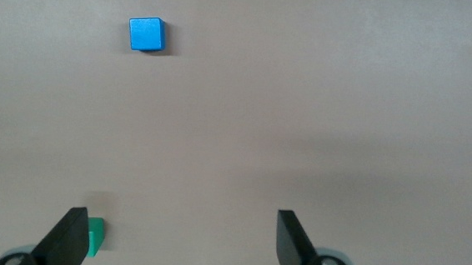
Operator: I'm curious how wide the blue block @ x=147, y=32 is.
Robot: ~5.4 cm
